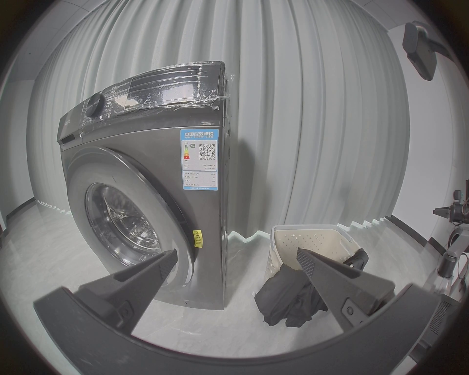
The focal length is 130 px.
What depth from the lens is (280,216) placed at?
88.3 cm

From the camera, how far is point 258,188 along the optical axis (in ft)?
2.707

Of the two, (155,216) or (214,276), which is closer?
(155,216)

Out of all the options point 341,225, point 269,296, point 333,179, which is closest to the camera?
point 269,296

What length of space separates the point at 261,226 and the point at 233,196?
1.200 feet

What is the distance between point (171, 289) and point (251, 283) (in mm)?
462

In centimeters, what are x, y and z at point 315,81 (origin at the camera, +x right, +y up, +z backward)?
(53.1, 69.8, -59.0)

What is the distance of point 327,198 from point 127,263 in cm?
124.0

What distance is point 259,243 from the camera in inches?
36.10

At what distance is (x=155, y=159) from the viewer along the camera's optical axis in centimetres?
21.5

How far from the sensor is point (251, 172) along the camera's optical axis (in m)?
0.767

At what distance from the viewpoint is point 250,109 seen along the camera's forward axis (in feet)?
2.204

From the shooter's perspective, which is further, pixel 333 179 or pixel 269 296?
pixel 333 179

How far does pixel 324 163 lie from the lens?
2.661 ft

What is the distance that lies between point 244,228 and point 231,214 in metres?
0.139

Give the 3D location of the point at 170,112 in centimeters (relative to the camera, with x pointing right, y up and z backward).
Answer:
(-11.0, 12.8, -18.5)

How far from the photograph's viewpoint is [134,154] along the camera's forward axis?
8.29 inches
